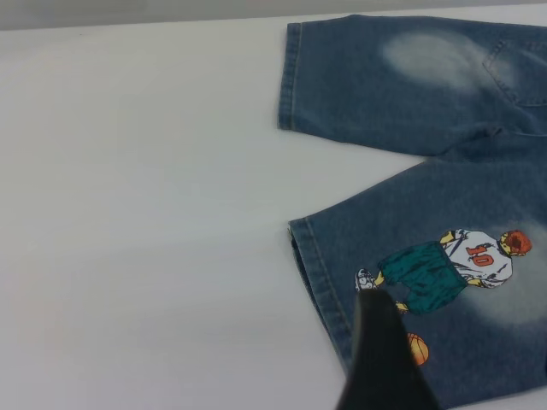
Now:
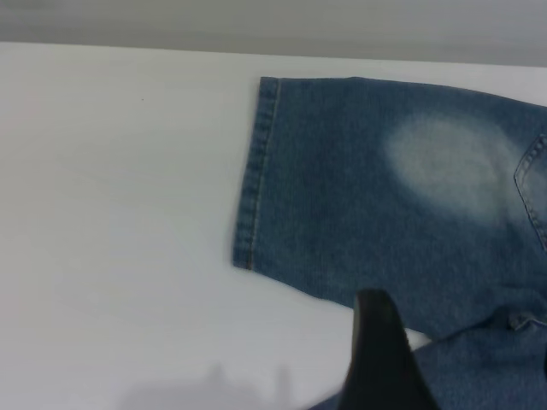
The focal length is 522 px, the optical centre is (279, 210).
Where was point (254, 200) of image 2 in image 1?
[290, 91]
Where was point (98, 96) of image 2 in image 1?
[177, 44]
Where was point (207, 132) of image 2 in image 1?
[253, 57]
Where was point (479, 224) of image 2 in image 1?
[459, 89]
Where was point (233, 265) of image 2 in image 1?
[279, 127]
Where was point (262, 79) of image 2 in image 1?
[289, 24]
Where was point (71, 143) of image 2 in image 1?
[161, 69]
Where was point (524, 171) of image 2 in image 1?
[490, 60]
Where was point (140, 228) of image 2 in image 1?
[212, 110]
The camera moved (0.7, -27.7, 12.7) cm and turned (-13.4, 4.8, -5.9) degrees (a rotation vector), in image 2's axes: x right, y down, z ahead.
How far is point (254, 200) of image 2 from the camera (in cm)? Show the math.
In image 1: (290, 91)
Lens distortion: small
Corrected for the turn = (290, 91) rotated by (13.4, -4.8, 5.9) degrees = (265, -48)
Shift in y = -48 − 200 = -248 px
Pixels from centre = -48 − 210 = -258 px
Depth = (focal length × move down − pixels from centre × move ahead) ÷ shift = (522 × (-27.7) − (-258) × 12.7) ÷ (-248) = (-14459.4 − (-3276.6)) ÷ (-248) = -11182.8 ÷ (-248) = 45.1 cm
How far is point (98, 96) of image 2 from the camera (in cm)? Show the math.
In image 1: (177, 44)
Lens distortion: small
Corrected for the turn = (177, 44) rotated by (13.4, -4.8, 5.9) degrees = (143, -123)
Shift in y = -123 − 96 = -219 px
Pixels from centre = -123 − 210 = -333 px
Depth = (focal length × move down − pixels from centre × move ahead) ÷ shift = (522 × (-27.7) − (-333) × 12.7) ÷ (-219) = (-14459.4 − (-4229.1)) ÷ (-219) = -10230.3 ÷ (-219) = 46.7 cm
